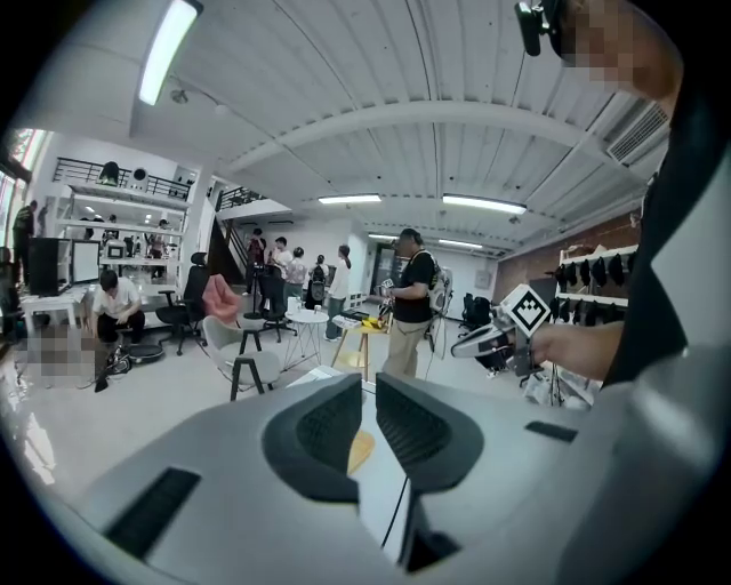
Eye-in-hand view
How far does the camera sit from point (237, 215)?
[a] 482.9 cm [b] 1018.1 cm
[a]
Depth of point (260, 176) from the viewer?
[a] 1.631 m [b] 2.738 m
[b]
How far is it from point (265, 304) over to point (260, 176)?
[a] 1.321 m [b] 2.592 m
[b]
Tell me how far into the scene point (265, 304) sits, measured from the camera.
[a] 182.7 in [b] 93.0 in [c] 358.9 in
[b]
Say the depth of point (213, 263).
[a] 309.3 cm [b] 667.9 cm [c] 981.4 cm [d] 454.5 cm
[d]
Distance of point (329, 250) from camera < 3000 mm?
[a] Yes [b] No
[b]
